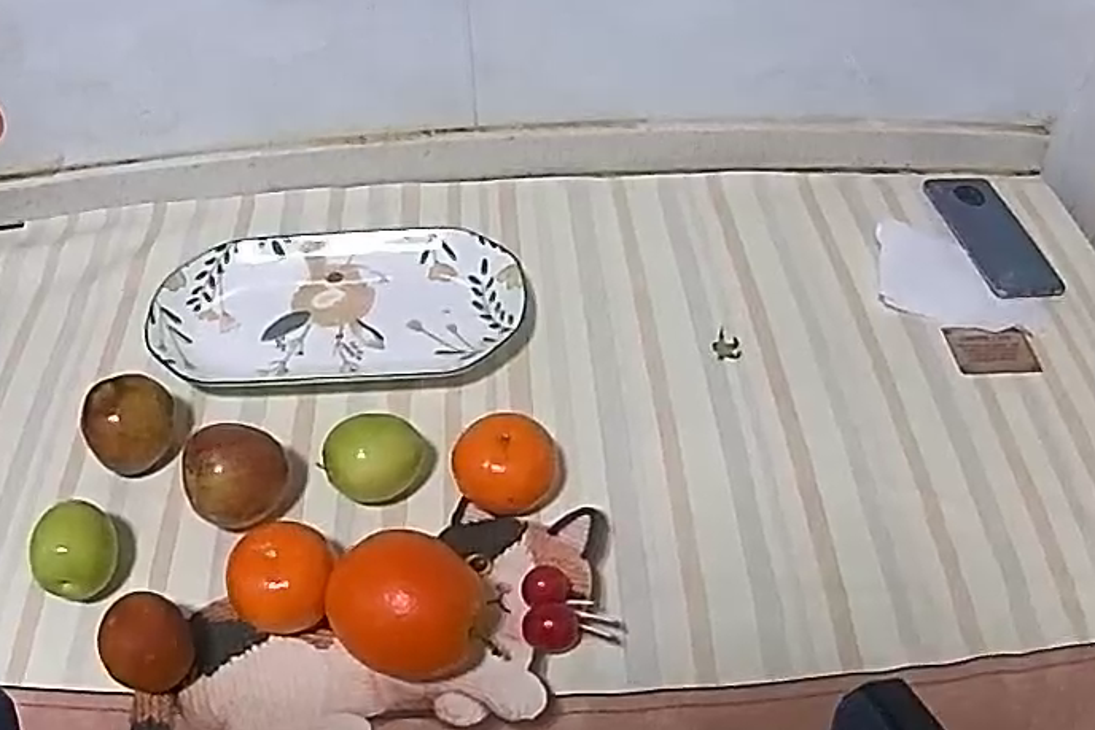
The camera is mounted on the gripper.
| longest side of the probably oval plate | 28 cm |
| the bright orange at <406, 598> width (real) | 9 cm |
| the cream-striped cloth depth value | 58 cm |
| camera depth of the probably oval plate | 73 cm |
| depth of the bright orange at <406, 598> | 50 cm |
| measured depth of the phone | 73 cm |
